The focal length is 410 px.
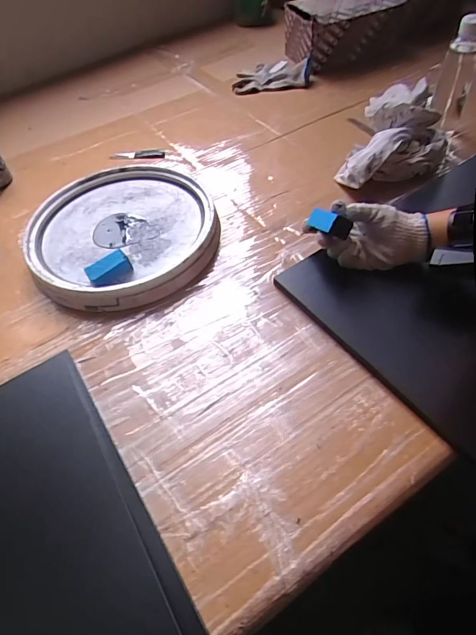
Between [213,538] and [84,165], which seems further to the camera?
[84,165]

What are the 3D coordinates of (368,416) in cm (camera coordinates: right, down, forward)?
(14.4, 10.9, 45.8)

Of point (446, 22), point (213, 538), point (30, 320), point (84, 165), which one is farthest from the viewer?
point (446, 22)

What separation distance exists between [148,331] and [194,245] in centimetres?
14.6

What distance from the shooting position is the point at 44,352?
54.1 centimetres

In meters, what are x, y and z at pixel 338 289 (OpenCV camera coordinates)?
(0.137, -0.038, 0.565)

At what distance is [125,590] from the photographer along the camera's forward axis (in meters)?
0.870

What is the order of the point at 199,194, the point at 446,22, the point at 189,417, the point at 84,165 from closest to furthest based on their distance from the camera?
1. the point at 189,417
2. the point at 199,194
3. the point at 84,165
4. the point at 446,22

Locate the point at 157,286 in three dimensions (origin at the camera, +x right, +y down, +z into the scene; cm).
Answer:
(-11.2, -4.4, 57.6)

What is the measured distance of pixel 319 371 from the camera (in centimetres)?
49.9

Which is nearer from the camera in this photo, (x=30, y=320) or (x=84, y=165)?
(x=30, y=320)

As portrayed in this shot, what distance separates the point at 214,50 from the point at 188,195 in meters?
0.675

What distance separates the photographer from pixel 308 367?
504mm

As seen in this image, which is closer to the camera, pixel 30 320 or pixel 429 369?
pixel 429 369

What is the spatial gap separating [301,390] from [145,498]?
205 millimetres

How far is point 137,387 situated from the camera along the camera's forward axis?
0.502 meters

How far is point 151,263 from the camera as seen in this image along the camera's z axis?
0.610 meters

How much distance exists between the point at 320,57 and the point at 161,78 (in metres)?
0.403

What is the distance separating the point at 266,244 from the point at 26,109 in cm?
76.5

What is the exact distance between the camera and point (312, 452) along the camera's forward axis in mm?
438

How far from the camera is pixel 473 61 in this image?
676 mm

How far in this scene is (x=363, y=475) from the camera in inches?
16.47

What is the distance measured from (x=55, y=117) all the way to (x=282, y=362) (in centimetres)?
88.9
